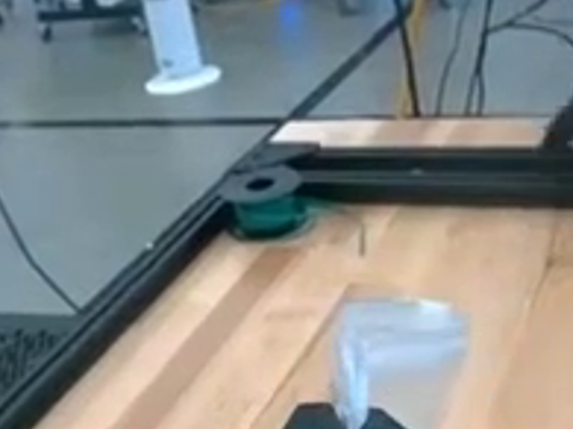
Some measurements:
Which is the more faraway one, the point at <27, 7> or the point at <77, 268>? The point at <27, 7>.
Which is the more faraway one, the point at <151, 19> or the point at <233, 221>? The point at <151, 19>.
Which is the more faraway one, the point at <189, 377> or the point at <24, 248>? The point at <24, 248>.
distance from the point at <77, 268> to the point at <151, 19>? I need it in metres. Around 1.48 meters.
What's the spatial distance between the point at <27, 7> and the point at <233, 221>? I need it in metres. Around 4.37 meters.
